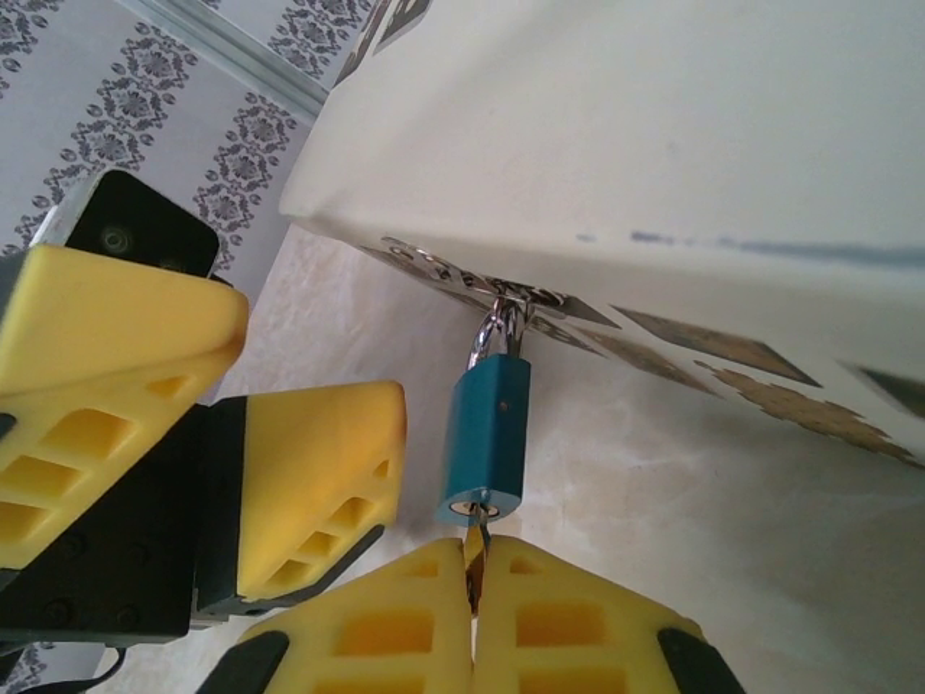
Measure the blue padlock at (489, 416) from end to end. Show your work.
Actual size ≈ 3.8 cm
Edges: (479, 508), (504, 298)
Size in the image = √((504 - 479)² + (508 - 298)²) = 211 px
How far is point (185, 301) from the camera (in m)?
0.097
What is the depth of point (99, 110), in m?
0.630
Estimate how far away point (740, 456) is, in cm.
11.5
